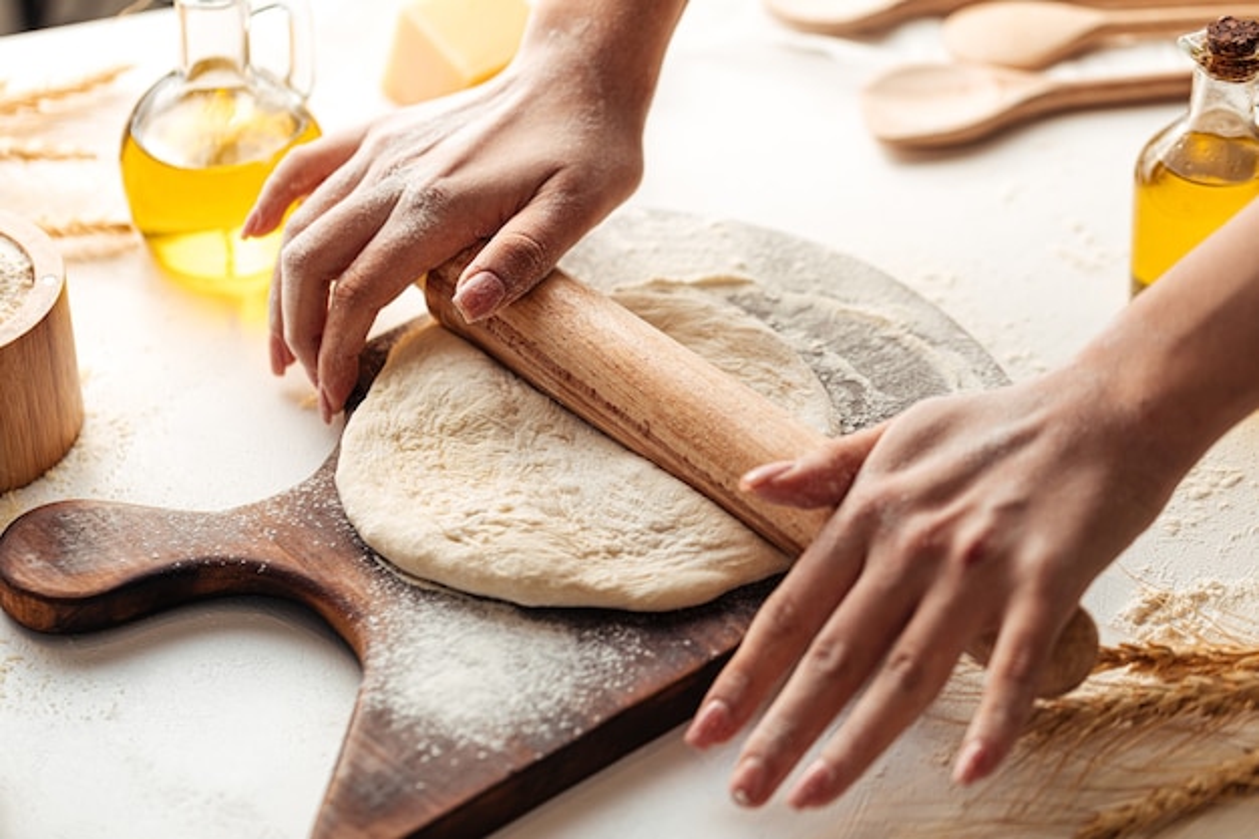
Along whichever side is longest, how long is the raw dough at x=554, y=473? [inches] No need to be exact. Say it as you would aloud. seven inches
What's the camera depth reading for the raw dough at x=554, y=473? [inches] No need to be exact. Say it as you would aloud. thirty-three inches
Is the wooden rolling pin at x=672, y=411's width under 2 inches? yes
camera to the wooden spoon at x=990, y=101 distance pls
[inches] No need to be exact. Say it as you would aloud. forty-five inches
